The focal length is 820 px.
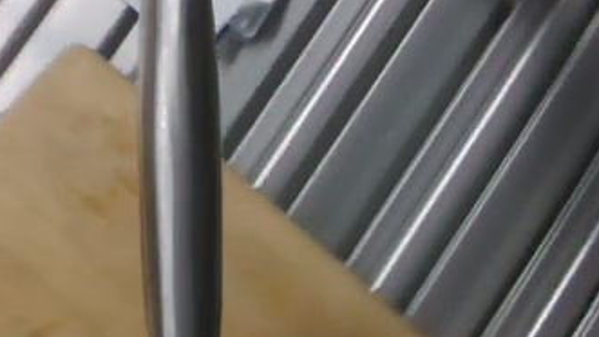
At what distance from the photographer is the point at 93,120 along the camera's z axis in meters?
0.386

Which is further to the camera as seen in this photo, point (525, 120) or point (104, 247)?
point (525, 120)

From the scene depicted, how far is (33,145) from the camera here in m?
0.380

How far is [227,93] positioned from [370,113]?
2.91 inches

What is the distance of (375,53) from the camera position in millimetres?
428

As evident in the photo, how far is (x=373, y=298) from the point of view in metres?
0.403

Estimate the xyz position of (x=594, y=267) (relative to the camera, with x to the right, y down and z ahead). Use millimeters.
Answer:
(148, 50, 437)

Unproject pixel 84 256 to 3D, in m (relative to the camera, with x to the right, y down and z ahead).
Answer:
(-0.102, 0.042, 0.380)

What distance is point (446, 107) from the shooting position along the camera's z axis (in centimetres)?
43.2

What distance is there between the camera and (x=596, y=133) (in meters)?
0.443

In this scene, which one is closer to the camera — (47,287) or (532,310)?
(47,287)

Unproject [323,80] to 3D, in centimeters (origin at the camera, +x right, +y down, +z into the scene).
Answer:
(1.2, -4.5, 42.3)

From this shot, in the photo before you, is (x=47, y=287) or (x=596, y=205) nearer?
(x=47, y=287)

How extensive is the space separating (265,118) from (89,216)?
102mm

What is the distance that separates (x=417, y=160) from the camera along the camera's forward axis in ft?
1.402

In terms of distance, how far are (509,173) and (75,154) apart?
8.65 inches

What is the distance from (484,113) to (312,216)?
0.340 ft

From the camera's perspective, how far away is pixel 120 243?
15.09 inches

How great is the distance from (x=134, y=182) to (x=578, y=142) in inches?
8.97

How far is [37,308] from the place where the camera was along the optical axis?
0.374 meters

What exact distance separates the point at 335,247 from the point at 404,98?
0.084m
